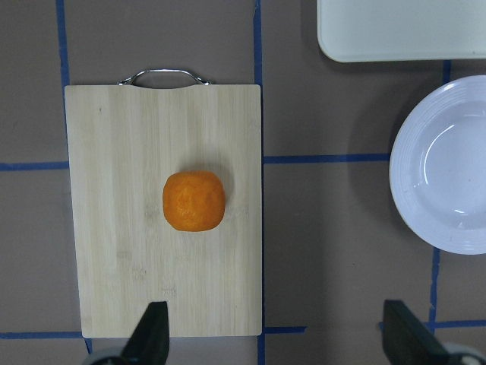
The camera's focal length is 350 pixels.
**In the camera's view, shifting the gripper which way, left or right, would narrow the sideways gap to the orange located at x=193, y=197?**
Left.

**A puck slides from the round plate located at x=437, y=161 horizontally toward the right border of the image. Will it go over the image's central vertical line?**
No.

